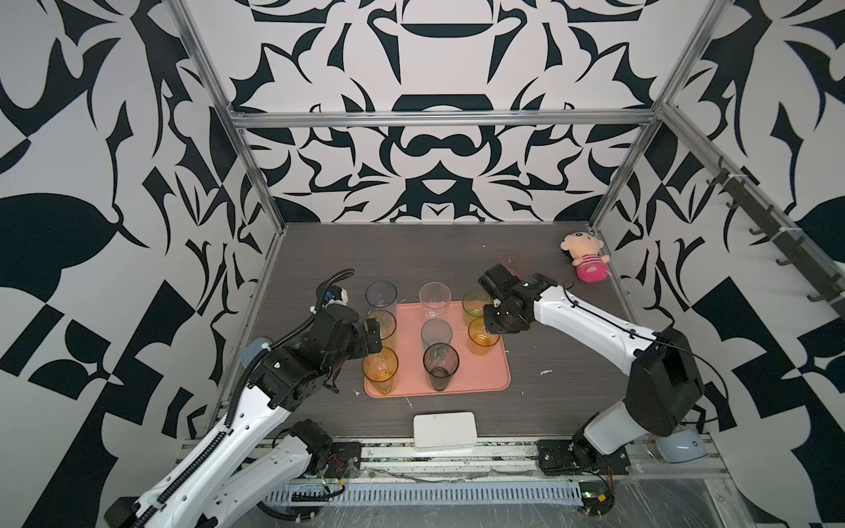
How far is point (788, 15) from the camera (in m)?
0.62
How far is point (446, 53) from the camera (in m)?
0.84
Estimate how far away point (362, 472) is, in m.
0.74
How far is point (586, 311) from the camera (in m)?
0.54
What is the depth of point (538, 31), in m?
0.81
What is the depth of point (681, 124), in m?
0.85
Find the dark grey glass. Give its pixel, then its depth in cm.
(440, 364), 85.9 cm
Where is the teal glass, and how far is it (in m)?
(433, 331), 0.844 m
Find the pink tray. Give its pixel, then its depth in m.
(435, 354), 0.792 m
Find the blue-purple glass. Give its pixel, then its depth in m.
(380, 294), 0.880 m
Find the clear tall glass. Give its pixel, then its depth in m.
(433, 296), 0.882 m
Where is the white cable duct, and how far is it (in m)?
(470, 493), 0.715 m
